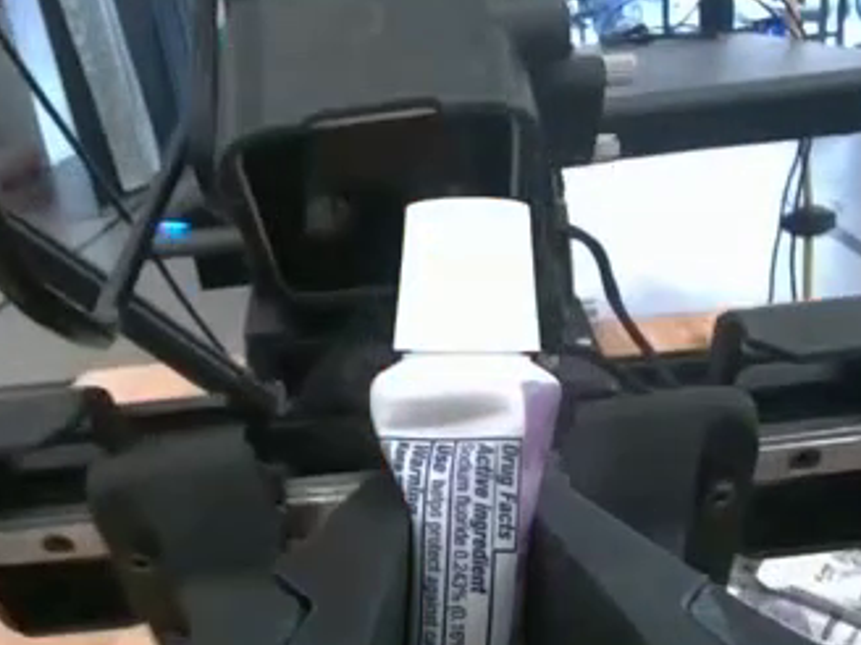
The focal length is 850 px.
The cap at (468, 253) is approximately 1.5 centimetres in width.
